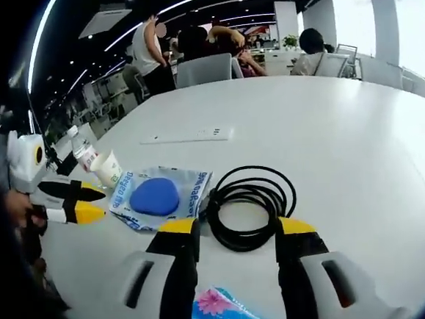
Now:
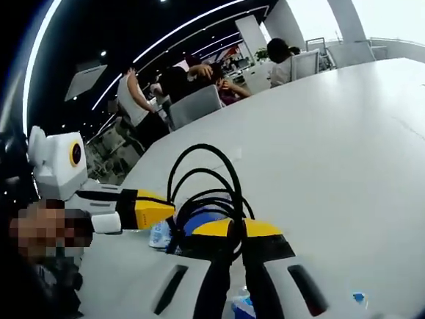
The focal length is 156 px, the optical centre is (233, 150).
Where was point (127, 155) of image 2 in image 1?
[126, 102]
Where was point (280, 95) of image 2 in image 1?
[297, 85]
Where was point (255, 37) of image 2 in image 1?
[288, 24]
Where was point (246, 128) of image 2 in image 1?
[248, 108]
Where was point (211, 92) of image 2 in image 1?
[224, 60]
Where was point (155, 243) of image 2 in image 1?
[114, 208]
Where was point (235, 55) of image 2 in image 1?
[263, 34]
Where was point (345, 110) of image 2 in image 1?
[358, 126]
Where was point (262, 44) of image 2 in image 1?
[293, 32]
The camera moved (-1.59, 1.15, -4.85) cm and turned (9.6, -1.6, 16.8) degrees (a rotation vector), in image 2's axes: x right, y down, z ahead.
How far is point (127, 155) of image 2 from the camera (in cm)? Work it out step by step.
Same point in image 1: (126, 102)
Lens distortion: too large to triangulate
Depth ≈ 383.3 cm
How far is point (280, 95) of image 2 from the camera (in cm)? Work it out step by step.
Same point in image 1: (297, 85)
Lens distortion: too large to triangulate
Depth ≈ 72.2 cm
